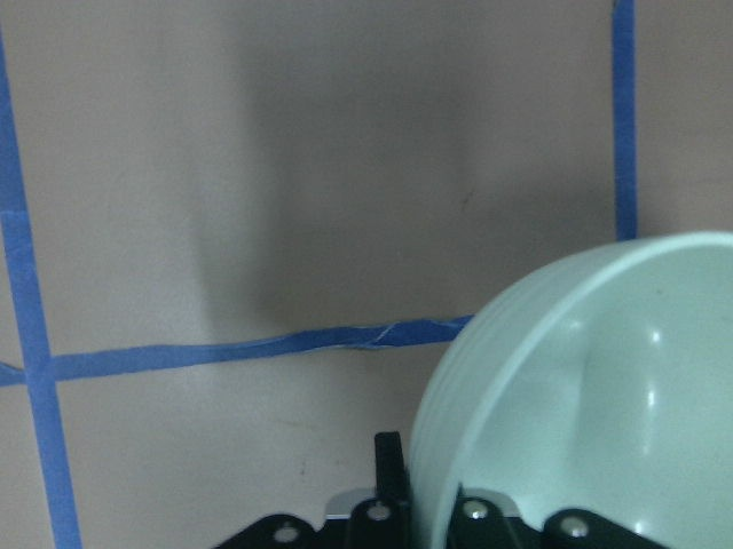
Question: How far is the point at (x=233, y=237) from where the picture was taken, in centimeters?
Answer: 20.5 centimeters.

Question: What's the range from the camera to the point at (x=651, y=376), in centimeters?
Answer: 17.7 centimeters.

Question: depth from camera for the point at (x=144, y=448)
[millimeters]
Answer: 211 millimeters.

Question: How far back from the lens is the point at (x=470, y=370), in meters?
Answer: 0.129 meters.

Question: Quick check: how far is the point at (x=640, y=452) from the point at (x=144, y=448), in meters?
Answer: 0.183 meters.

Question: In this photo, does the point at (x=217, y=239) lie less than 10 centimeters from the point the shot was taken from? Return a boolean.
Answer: False

